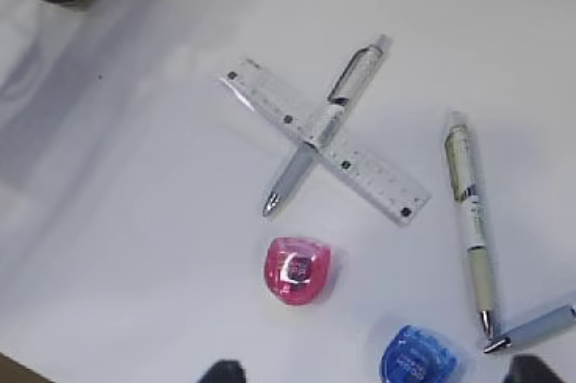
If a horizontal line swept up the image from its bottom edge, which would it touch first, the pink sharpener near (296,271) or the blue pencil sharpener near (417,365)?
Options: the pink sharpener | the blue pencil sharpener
the blue pencil sharpener
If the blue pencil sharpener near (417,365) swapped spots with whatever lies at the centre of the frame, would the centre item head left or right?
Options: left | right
right
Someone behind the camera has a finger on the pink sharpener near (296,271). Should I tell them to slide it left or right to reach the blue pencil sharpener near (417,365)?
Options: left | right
right
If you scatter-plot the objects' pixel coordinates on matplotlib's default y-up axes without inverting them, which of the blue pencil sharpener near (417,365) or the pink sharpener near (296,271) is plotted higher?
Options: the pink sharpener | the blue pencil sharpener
the blue pencil sharpener
